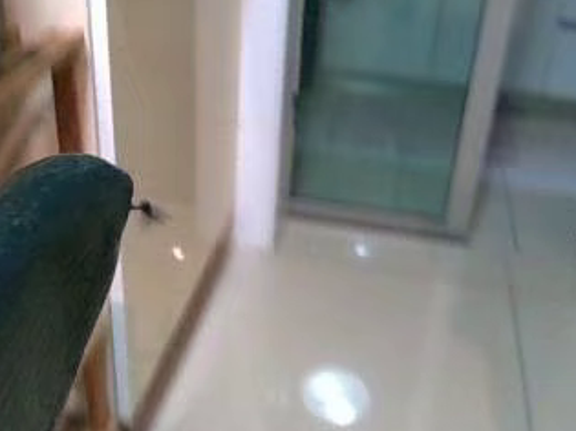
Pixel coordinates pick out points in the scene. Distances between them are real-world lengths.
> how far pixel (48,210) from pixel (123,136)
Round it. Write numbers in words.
thirty inches
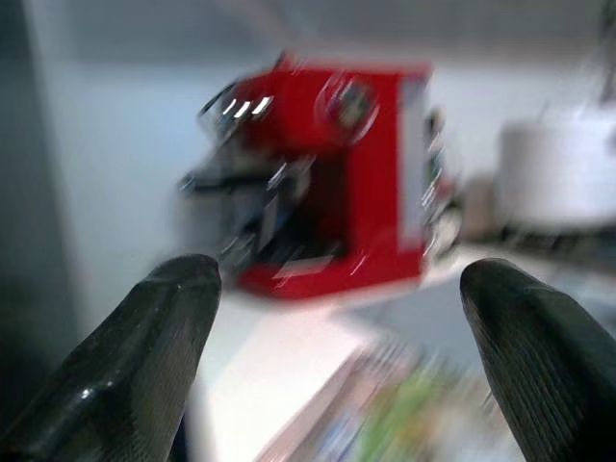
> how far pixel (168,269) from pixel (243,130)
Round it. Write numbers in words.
seventeen inches
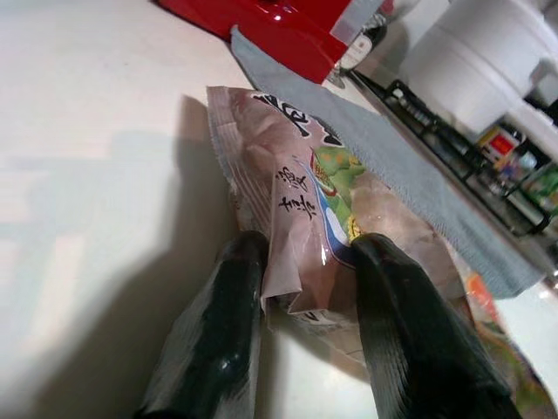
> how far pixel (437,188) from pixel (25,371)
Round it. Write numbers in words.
fifteen inches
